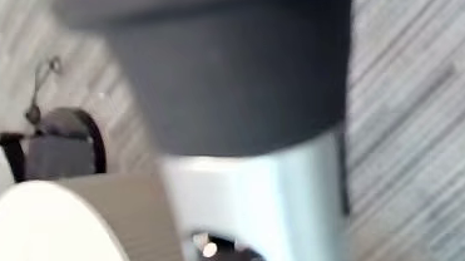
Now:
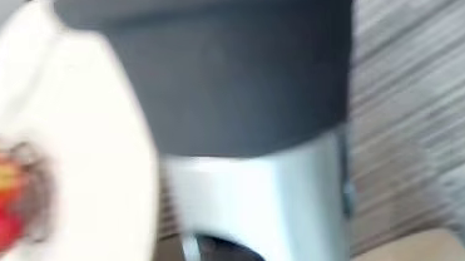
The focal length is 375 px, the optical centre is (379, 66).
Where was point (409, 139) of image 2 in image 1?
[416, 244]
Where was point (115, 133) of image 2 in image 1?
out of view
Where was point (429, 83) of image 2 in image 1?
[422, 182]
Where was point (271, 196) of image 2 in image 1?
on the gripper
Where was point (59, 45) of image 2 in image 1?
[34, 228]
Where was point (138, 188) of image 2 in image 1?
out of view
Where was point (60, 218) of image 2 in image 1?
out of view
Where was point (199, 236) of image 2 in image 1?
on the gripper
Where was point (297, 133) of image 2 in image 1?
on the gripper
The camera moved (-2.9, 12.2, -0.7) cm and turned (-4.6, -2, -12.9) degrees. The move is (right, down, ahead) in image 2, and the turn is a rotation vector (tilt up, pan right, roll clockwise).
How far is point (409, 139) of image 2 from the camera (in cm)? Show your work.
Same point in image 1: (416, 244)
Lens distortion: small
Without the rotation = (416, 244) rotated by (4.6, 2, 12.9) degrees = (392, 214)
Disparity in y = 214 - 139 = 75 px
Pixels from centre = 214 - 66 = 148 px
Depth = (focal length * move down - pixels from centre * move ahead) / disparity = (375 * 12.2 - 148 * (-0.7)) / 75 = (4575 - (-103.6)) / 75 = 4678.6 / 75 = 62.4 cm
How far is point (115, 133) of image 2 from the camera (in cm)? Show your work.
Same point in image 1: out of view, so can't triangulate
Estimated depth ~ 55.9 cm
